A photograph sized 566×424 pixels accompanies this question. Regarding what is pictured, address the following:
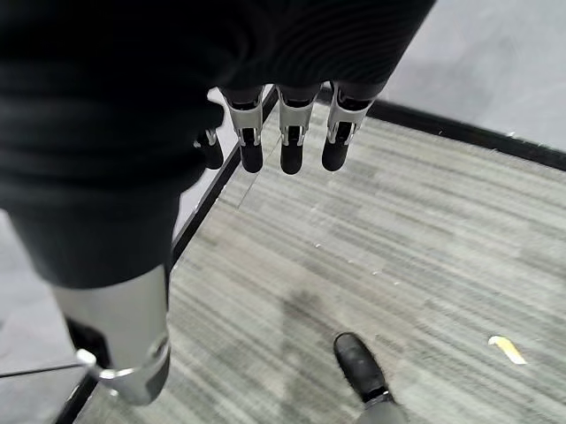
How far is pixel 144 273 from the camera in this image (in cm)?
6.6

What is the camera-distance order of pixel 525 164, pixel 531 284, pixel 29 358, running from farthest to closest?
pixel 525 164, pixel 531 284, pixel 29 358

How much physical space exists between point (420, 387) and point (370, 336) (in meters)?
0.12

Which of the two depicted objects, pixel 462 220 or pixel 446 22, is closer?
pixel 446 22

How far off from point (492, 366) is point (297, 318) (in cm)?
38.0

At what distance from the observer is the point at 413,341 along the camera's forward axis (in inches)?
22.45

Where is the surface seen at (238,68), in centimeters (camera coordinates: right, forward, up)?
(-0.7, 6.8, 3.8)

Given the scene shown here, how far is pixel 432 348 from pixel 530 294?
8.89 inches

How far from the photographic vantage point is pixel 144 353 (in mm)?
78

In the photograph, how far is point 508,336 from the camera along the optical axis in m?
0.54

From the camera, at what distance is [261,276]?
2.271 ft

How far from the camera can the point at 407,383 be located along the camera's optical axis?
21.47 inches

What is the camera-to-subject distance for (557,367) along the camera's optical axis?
19.82 inches

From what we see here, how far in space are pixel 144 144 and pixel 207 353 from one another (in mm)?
686

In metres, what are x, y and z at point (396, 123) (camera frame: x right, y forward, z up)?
(0.344, 0.752, 0.272)

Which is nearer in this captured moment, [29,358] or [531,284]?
[29,358]

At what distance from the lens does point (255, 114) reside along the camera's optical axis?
146 mm

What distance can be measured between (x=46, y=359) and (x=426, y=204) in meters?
0.86

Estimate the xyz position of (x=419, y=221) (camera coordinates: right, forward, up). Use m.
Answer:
(0.357, 0.660, 0.007)

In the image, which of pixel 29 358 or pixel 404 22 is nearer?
pixel 404 22

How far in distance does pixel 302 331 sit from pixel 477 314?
14.06 inches

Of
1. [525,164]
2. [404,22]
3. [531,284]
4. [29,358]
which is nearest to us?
[404,22]

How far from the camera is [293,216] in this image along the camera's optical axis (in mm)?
737
